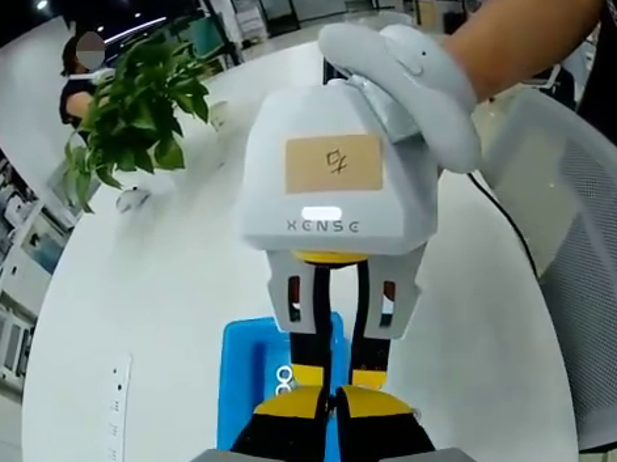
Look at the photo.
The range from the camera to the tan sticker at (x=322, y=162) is 0.068 m.
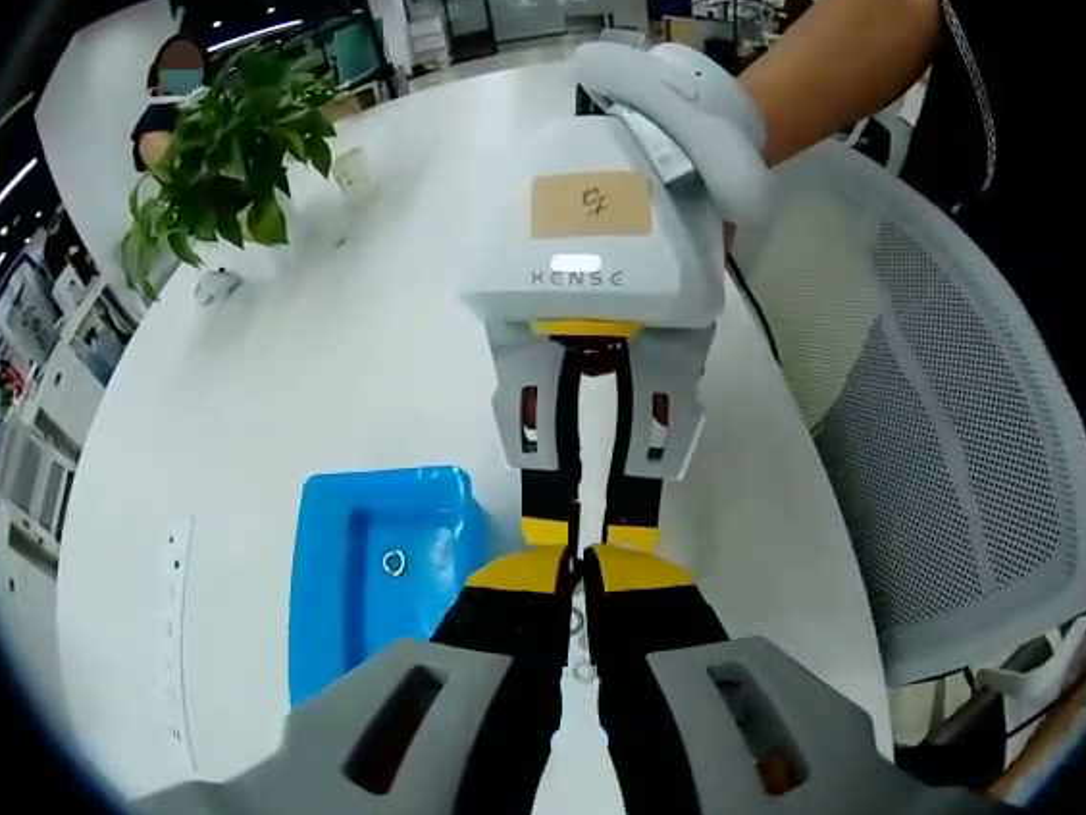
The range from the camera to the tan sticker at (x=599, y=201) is 0.081 m.
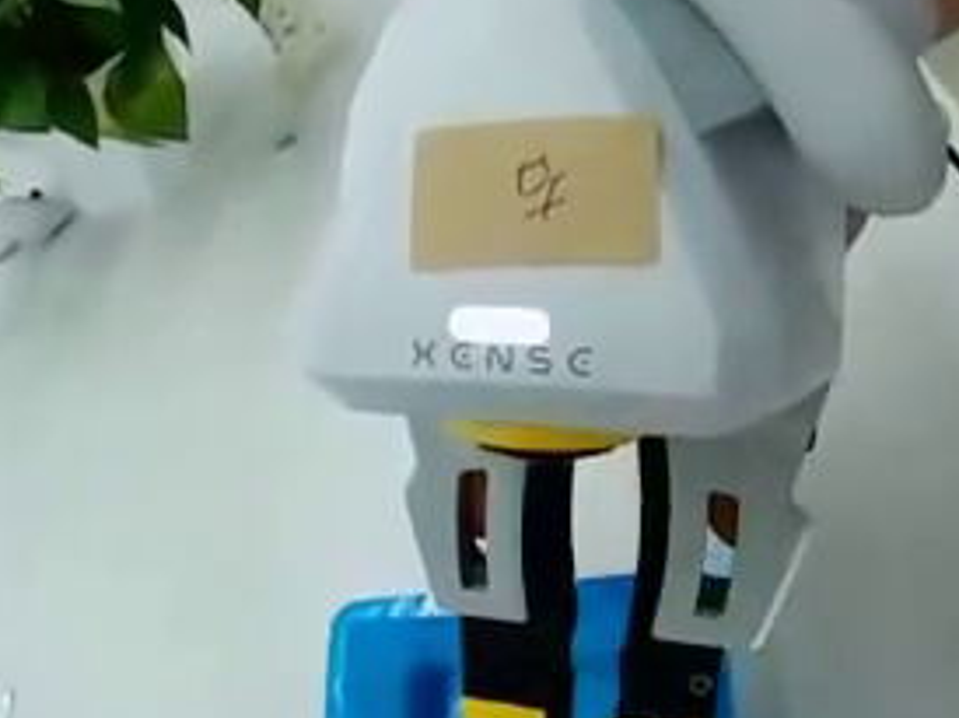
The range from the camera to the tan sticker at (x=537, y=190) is 0.071 m.
